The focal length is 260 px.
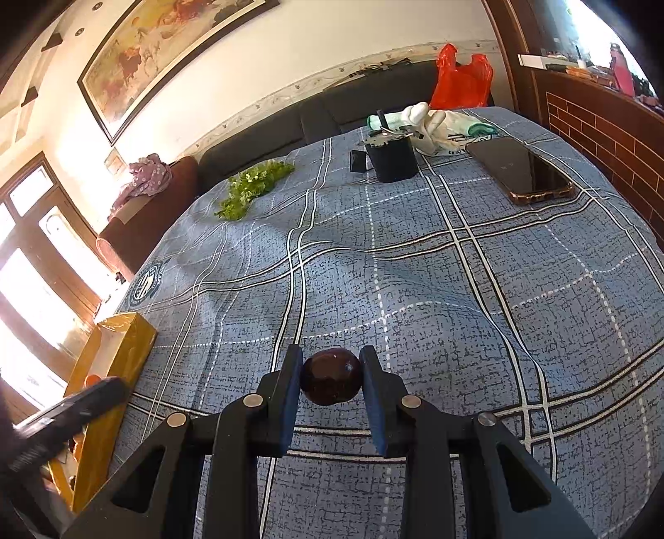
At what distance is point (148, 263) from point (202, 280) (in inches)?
12.90

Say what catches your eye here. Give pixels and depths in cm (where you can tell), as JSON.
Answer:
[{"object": "round dark plum", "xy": [331, 382], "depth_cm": 10.3}, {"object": "black cup", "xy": [392, 160], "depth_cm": 26.8}, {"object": "phone", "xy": [523, 170], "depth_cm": 18.3}, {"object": "white gloves", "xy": [440, 127], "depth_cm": 27.8}, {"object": "red bag", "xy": [459, 81]}, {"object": "brick-faced counter", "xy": [602, 125]}]

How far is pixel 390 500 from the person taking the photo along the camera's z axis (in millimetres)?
91

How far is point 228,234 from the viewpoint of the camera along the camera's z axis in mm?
360

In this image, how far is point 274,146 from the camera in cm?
132.1

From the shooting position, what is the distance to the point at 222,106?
132.8 cm

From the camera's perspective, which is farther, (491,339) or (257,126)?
(257,126)

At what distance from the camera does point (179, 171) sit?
4.706 feet

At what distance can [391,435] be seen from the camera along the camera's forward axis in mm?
65

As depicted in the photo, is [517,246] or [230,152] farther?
[230,152]

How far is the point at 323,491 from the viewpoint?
106 millimetres

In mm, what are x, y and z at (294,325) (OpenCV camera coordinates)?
(-27, 31, 200)

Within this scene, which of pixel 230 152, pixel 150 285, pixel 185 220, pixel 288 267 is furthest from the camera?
pixel 230 152

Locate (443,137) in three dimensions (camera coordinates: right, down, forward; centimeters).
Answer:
(15.9, -20.5, 28.1)

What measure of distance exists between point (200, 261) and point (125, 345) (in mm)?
178

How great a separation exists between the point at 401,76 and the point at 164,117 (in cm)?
172.6

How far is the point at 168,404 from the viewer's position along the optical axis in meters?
0.19

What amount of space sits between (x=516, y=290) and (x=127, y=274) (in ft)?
5.48
